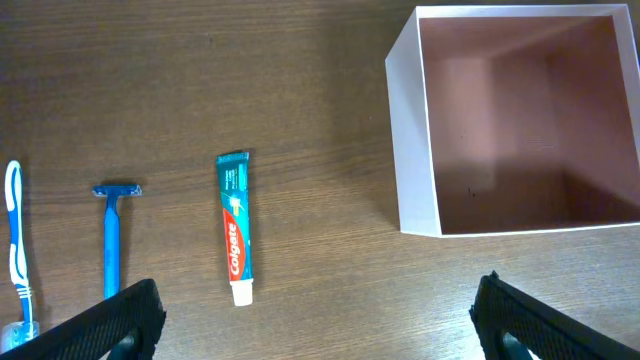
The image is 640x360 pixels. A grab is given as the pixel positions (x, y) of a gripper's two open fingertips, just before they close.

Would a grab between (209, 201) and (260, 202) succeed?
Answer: Yes

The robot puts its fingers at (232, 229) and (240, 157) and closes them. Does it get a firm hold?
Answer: No

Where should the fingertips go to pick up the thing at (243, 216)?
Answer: [[215, 228], [262, 224]]

